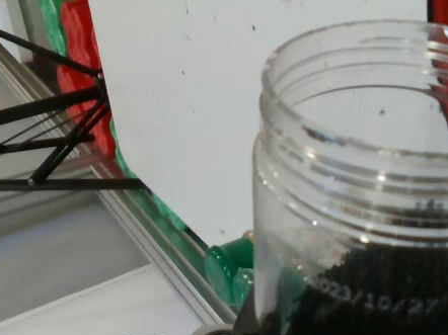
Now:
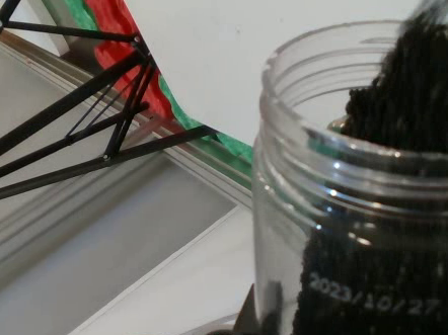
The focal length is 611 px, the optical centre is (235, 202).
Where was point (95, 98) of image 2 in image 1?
[46, 115]
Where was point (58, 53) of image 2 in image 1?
[20, 59]
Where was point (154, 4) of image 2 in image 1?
[123, 54]
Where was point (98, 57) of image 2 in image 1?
[60, 76]
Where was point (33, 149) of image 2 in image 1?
out of view
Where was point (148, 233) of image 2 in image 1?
[53, 265]
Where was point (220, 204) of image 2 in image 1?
[135, 257]
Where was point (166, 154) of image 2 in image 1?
[98, 192]
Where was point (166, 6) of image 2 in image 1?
[133, 61]
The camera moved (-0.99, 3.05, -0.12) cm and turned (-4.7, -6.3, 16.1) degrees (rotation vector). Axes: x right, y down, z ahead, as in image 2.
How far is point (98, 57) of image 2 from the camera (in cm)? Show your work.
Same point in image 1: (60, 76)
Lens distortion: small
Without the rotation = (60, 76) rotated by (4.7, 6.3, -16.1) degrees = (93, 72)
Disparity in y = 72 - 57 = 15 px
Pixels from centre = 72 - 202 = -130 px
Depth = (focal length * move down - pixels from centre * move ahead) / disparity = (611 * 3.05 - (-130) * (-0.12)) / 15 = (1863.55 - 15.6) / 15 = 1847.95 / 15 = 123.2 cm
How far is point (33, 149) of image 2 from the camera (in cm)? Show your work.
Same point in image 1: out of view, so can't triangulate
Depth by eye: about 131.1 cm
